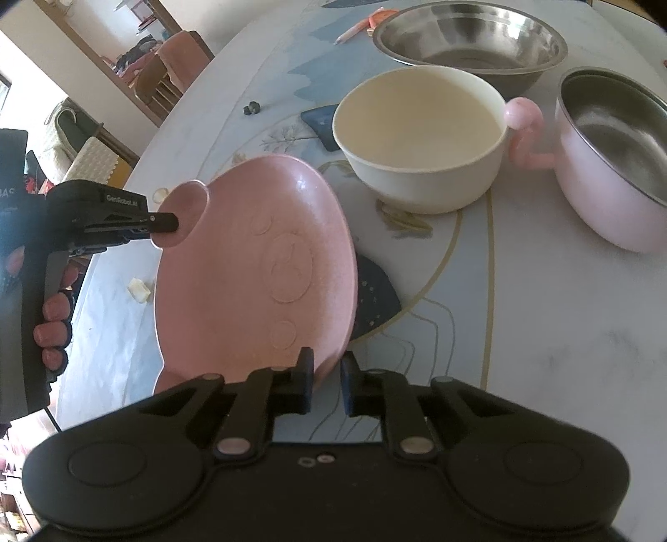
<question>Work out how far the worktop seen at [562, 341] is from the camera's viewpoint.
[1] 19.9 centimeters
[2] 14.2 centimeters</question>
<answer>2</answer>
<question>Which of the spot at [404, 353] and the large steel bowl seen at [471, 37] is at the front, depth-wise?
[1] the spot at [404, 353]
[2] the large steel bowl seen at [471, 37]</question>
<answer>1</answer>
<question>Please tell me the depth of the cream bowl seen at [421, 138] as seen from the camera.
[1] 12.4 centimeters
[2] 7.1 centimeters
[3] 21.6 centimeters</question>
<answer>3</answer>
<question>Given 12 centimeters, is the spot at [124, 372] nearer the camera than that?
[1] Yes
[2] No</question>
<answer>2</answer>
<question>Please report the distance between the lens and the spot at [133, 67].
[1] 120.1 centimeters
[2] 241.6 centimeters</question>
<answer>2</answer>
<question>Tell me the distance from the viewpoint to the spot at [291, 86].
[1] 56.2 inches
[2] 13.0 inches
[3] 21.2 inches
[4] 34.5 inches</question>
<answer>2</answer>
